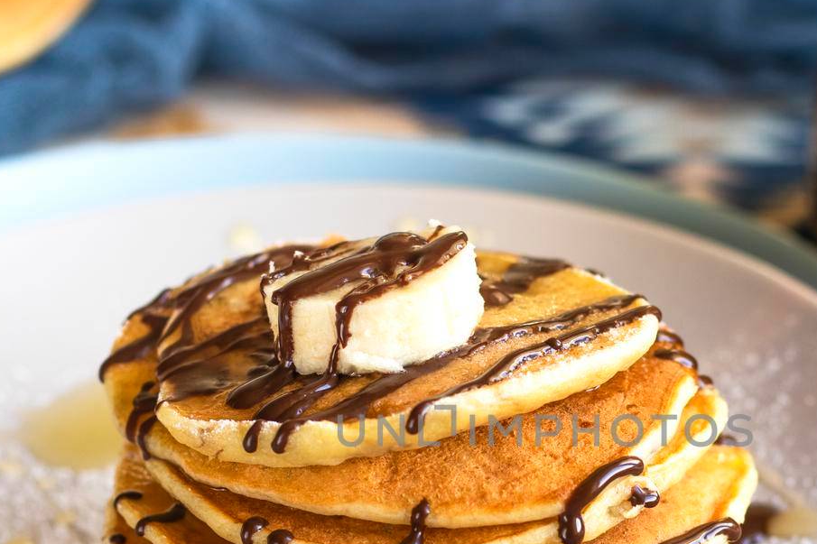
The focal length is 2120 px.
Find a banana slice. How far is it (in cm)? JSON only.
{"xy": [375, 301], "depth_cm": 30.4}
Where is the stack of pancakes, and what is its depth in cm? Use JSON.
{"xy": [430, 541], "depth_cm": 30.3}
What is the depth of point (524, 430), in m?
0.311
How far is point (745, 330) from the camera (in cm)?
40.8
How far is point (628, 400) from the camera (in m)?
0.319
